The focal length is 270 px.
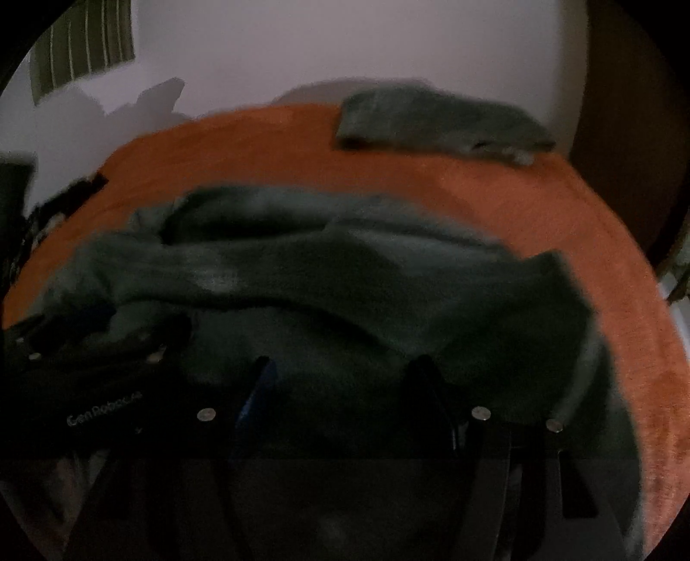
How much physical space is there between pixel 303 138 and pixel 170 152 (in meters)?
0.34

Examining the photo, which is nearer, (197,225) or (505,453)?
(505,453)

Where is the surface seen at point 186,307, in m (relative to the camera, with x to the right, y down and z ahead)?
(-0.093, 0.011, 0.138)

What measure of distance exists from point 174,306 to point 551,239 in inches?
13.42

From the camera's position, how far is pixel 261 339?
125mm

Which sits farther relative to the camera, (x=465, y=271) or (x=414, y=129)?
(x=414, y=129)

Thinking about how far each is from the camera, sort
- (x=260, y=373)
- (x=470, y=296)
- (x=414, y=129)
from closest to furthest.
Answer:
(x=260, y=373), (x=470, y=296), (x=414, y=129)

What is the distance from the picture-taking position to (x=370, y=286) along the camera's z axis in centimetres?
13.4

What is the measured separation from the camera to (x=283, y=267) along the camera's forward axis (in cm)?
14.2

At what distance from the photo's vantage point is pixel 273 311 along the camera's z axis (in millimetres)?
134

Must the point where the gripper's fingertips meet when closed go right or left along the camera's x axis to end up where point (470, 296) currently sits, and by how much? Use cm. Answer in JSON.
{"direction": "right", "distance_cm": 6.7}

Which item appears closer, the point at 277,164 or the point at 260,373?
the point at 260,373

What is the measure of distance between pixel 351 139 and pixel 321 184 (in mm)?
137

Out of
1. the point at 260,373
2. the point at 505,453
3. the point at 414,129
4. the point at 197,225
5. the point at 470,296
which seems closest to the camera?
the point at 505,453

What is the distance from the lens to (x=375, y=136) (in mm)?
322

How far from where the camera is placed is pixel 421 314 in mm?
128

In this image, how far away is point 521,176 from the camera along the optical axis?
30.0 centimetres

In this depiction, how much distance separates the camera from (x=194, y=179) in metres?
0.34

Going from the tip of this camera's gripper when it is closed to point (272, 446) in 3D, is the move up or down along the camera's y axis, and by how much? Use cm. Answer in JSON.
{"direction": "down", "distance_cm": 3.0}

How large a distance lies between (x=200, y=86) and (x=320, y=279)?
1006 mm

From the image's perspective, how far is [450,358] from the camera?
12.0 cm

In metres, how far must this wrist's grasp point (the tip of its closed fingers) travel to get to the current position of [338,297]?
0.03

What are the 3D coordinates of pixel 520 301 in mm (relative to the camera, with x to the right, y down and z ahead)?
(100, 7, 125)

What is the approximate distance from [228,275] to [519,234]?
0.26 m

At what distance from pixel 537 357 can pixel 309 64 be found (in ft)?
3.04

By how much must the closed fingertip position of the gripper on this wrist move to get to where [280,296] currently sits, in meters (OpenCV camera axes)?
(-0.033, -0.032, 0.005)

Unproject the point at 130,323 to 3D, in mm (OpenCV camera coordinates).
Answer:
(-134, 22, 126)
